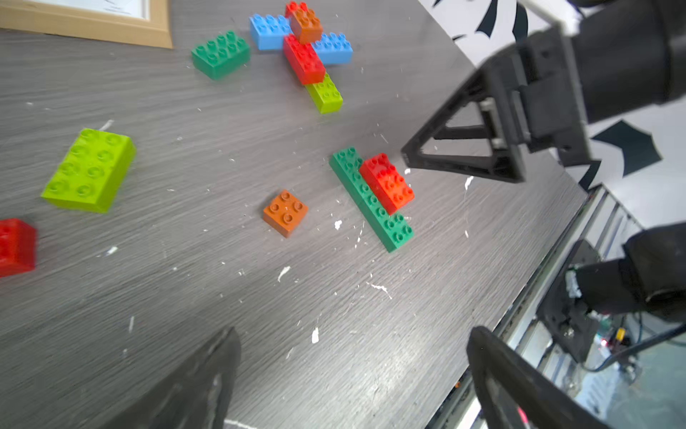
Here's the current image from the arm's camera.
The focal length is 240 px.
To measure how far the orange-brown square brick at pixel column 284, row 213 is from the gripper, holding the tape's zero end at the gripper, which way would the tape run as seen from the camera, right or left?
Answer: left
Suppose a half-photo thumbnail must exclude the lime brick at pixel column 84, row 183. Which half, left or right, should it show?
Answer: right
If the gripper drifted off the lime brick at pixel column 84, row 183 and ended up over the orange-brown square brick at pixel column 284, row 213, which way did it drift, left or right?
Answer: right
